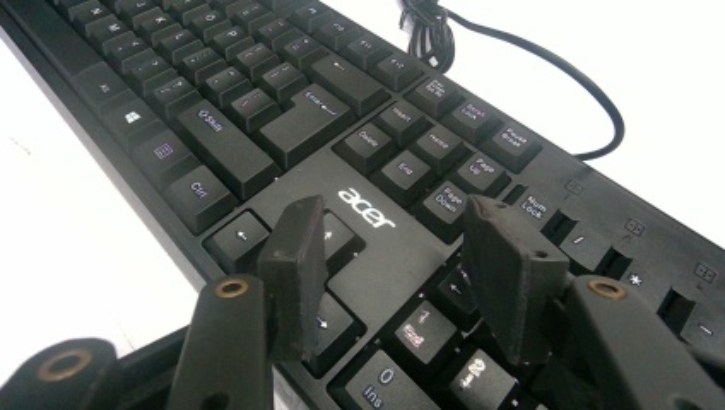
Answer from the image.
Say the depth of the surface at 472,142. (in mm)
143

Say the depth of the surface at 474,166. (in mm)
134

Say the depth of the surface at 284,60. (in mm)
169

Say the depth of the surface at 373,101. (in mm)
152

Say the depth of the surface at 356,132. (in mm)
141

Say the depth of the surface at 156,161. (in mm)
133

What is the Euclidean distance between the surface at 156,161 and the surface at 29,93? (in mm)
103

